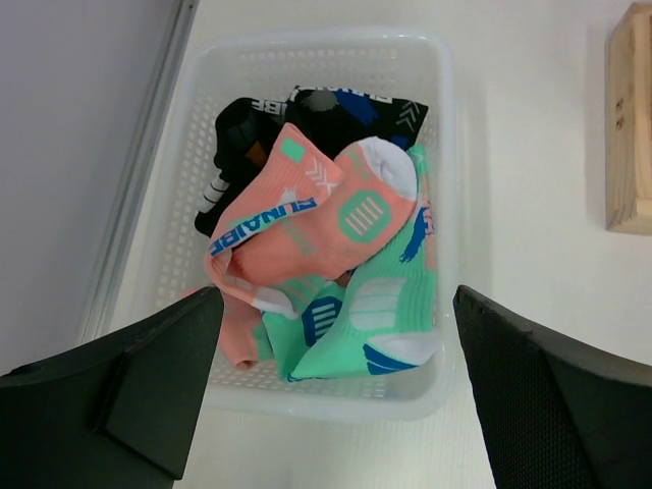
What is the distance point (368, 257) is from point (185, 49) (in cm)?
40.6

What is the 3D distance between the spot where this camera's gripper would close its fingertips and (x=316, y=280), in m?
0.21

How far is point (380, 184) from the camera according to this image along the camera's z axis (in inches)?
14.46

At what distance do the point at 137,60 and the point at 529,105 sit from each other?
1.708ft

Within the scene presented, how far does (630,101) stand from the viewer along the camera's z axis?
388 millimetres

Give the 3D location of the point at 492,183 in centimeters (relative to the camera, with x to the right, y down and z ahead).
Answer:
(17.5, -6.7, 43.1)

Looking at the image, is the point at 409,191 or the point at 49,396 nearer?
the point at 49,396

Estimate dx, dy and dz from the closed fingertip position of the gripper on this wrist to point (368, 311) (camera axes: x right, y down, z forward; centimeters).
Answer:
(2.7, 3.0, 14.8)

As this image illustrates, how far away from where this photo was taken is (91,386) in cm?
7.4

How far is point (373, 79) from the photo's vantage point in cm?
42.0

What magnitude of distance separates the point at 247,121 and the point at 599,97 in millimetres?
389

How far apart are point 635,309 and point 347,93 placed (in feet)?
1.11

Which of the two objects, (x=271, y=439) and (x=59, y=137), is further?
(x=59, y=137)

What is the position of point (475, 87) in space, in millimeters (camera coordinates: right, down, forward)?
(170, -187, 467)

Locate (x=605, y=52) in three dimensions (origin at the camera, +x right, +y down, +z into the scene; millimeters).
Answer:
(317, -222, 454)

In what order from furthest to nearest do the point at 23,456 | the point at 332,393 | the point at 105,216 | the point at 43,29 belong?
the point at 105,216 > the point at 43,29 > the point at 332,393 > the point at 23,456

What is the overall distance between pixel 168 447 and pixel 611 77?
1.749 feet

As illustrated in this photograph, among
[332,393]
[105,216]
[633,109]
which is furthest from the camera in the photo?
[105,216]

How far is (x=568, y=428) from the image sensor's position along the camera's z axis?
73 mm

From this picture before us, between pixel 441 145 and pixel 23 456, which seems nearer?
pixel 23 456

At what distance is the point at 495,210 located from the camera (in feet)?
1.39

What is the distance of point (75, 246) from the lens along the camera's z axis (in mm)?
485

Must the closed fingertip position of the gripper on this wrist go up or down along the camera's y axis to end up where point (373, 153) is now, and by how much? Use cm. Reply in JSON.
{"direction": "up", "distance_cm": 10.0}

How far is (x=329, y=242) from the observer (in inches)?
14.37

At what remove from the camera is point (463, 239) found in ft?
1.37

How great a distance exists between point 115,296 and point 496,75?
0.53 m

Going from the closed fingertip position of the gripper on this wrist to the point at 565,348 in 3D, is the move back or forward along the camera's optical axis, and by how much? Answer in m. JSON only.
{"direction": "back", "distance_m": 0.063}
